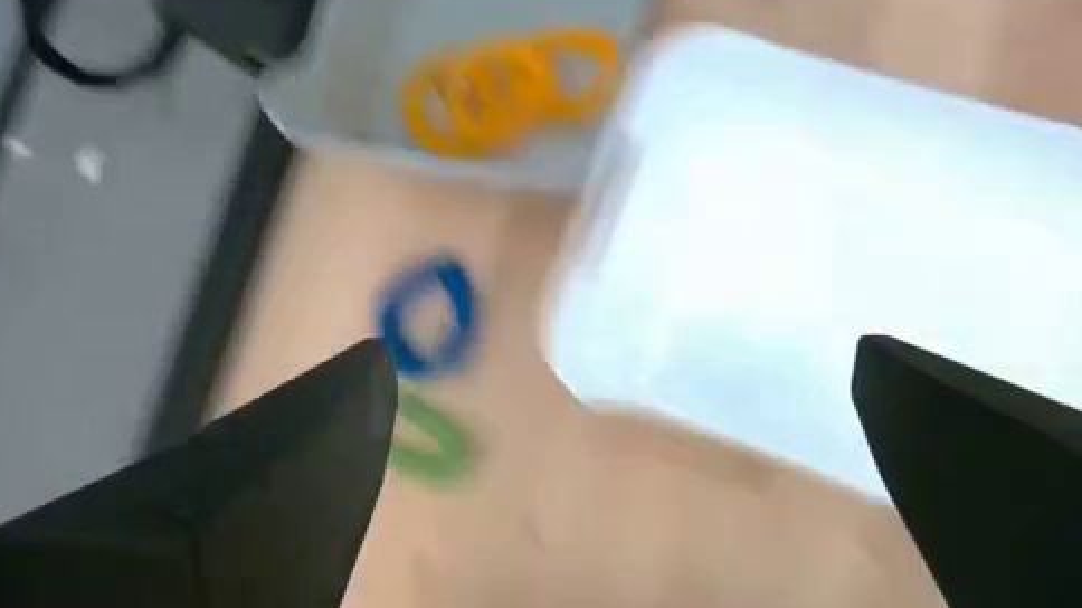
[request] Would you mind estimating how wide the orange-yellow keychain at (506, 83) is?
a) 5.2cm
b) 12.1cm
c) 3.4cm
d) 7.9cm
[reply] a
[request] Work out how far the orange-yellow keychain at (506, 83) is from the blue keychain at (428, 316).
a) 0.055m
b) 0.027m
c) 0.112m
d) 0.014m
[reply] c
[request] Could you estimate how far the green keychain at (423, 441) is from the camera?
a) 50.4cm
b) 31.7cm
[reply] b
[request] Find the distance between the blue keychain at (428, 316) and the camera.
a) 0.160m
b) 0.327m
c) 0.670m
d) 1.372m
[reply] b
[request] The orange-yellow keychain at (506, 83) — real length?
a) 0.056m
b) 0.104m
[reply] b
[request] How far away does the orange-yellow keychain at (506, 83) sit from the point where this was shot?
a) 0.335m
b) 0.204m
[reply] a
